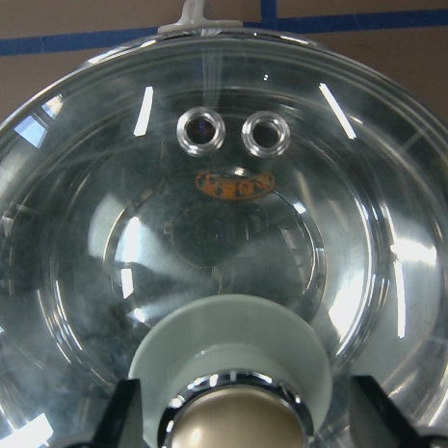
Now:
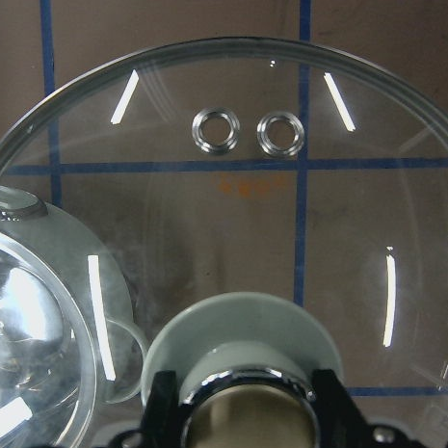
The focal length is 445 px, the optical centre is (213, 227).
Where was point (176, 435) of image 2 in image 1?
on the gripper
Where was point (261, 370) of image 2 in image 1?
moved
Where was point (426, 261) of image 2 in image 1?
out of view
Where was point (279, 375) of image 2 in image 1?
moved
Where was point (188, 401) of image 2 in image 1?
moved
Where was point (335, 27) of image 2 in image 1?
out of view
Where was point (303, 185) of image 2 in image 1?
out of view
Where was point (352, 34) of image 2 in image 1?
out of view
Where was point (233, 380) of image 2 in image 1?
moved
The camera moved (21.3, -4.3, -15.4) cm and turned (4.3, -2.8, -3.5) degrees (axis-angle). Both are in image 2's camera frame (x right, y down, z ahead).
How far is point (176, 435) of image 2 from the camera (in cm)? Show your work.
Match in image 1: it moves with the camera, so can't triangulate
Depth by eye ≈ 12.6 cm
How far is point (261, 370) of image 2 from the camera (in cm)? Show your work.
Match in image 1: it moved, so can't triangulate
Depth by eye ≈ 13.0 cm
